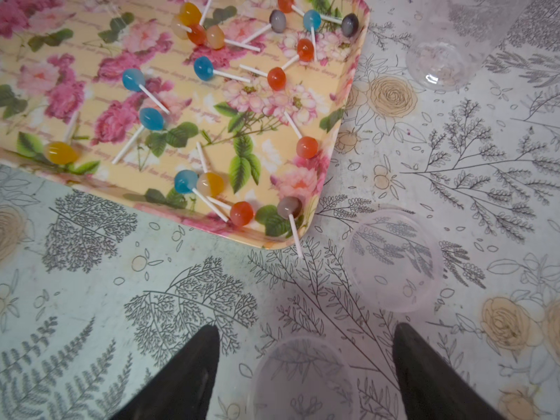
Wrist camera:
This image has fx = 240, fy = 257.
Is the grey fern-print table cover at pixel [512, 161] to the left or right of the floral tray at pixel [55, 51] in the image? right
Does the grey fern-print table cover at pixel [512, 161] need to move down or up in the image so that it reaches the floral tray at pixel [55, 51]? up
